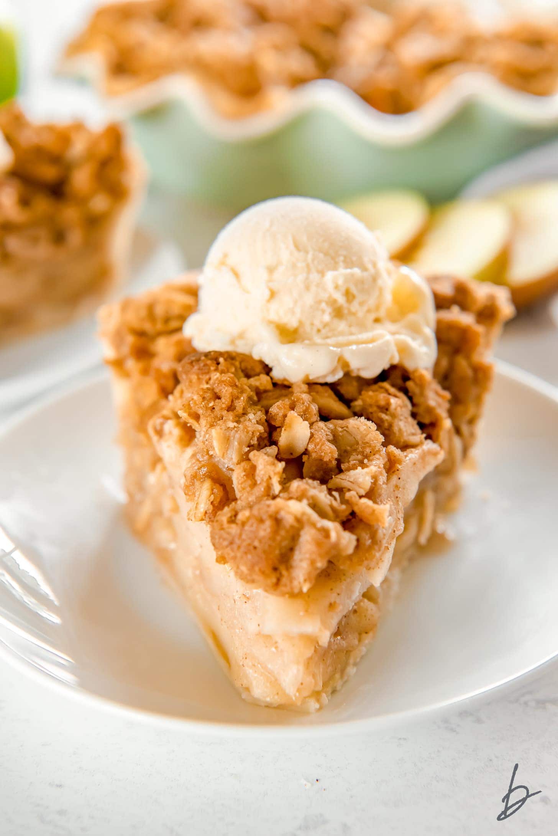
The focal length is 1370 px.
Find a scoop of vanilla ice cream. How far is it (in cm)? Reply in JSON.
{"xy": [310, 295], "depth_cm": 33.4}
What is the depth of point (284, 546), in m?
0.29
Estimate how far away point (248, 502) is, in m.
0.30
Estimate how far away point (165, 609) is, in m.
0.34
